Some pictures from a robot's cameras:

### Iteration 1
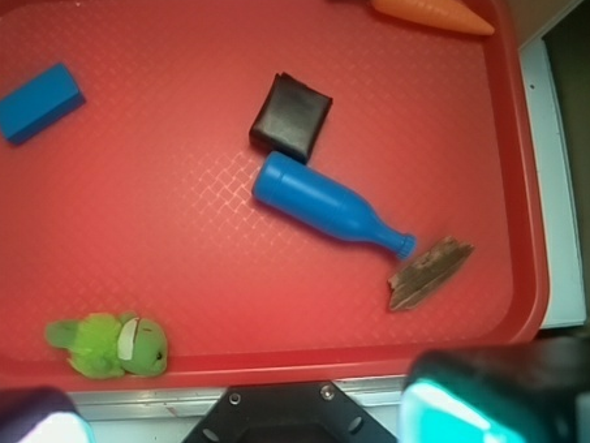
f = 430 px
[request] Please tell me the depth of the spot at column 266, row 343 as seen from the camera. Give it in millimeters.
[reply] 301

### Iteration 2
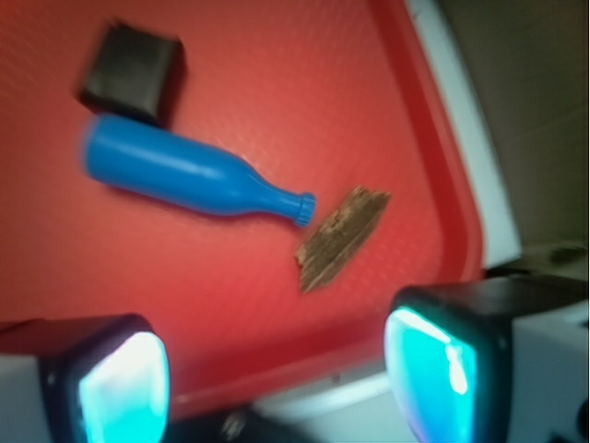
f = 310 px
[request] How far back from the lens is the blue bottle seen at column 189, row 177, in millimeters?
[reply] 165
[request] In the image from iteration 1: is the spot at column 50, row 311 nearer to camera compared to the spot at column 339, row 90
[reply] Yes.
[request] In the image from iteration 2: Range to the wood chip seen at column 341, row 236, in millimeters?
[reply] 199
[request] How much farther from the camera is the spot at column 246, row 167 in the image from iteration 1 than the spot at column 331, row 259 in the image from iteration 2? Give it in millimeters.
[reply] 124
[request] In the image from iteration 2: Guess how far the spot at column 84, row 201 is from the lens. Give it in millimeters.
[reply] 181
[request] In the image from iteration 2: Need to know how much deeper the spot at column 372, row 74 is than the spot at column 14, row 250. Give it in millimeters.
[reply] 49
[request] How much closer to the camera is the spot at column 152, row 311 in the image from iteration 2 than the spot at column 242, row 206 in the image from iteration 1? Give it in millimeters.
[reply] 136
